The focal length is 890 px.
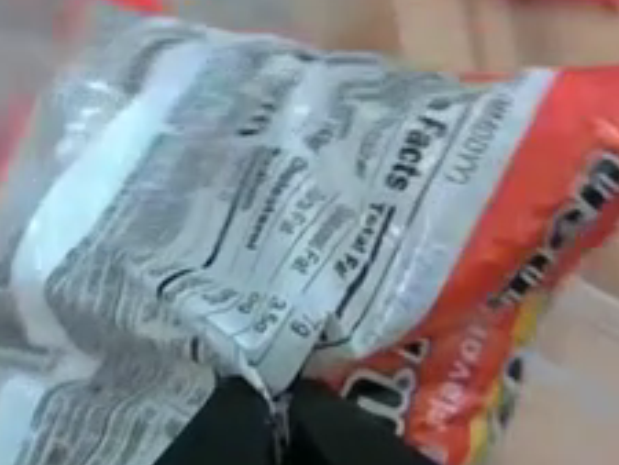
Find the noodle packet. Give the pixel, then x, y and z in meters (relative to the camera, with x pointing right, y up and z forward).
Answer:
(240,287), at (-0.009, -0.007, 0.117)

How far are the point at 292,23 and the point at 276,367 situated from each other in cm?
37.8

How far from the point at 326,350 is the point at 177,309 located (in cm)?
2.1

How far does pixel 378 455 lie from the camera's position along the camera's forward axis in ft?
0.275

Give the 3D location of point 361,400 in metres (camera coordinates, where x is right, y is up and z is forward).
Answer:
(0.006, -0.021, 0.112)

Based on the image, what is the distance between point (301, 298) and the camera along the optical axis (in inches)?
4.50

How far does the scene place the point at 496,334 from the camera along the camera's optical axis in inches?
4.56

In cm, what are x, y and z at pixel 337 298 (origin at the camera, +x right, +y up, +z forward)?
(0.3, -0.8, 11.3)

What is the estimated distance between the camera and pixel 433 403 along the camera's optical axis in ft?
0.375

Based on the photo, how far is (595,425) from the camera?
1.302 ft

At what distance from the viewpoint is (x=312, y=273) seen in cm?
11.6

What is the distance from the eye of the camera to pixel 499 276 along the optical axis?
11.3 centimetres

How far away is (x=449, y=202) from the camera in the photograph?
0.115 meters

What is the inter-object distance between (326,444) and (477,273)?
0.036m
